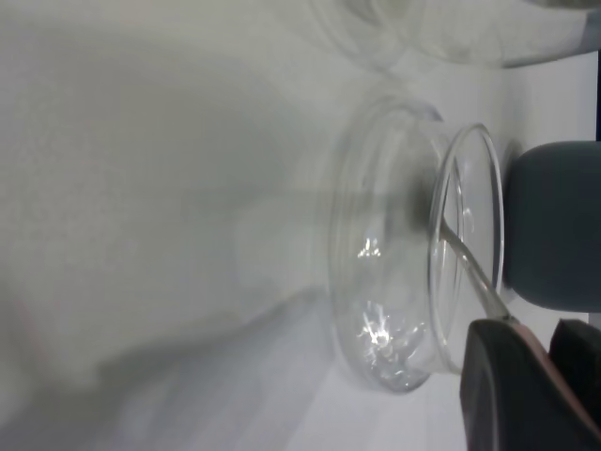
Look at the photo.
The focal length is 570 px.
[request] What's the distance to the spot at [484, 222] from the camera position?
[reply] 28.1 cm
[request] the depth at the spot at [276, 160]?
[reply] 13.0 cm
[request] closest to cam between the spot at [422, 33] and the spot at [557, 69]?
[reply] the spot at [422, 33]
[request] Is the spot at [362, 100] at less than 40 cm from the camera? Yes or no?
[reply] yes
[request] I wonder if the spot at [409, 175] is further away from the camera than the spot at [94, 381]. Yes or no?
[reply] yes
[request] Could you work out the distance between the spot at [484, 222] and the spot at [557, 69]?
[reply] 23.6 cm
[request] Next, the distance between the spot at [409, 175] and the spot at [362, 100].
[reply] 4.2 cm
